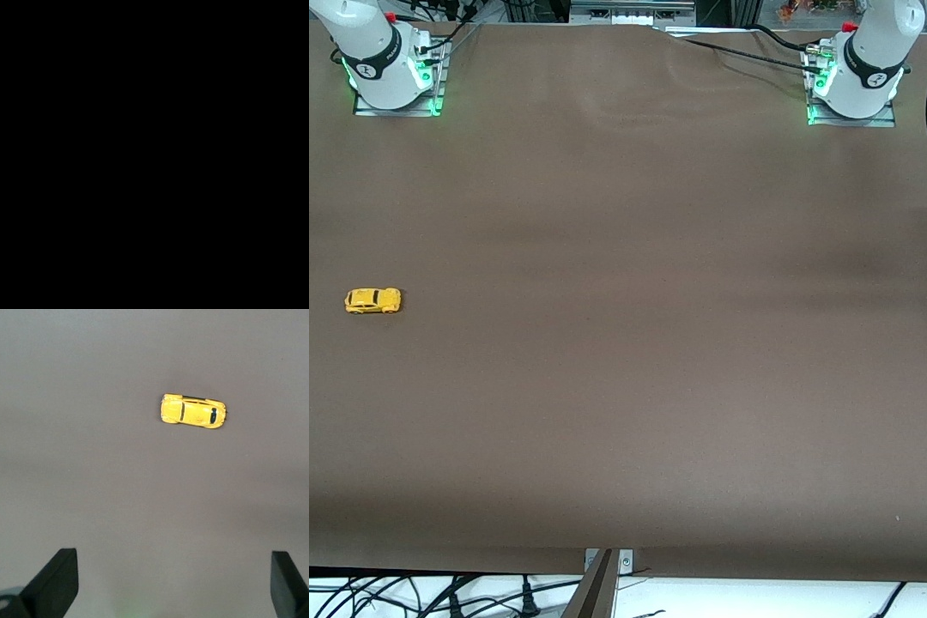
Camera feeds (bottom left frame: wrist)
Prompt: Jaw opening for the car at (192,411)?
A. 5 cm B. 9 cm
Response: A

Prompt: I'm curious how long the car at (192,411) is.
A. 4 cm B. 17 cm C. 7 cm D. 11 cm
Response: D

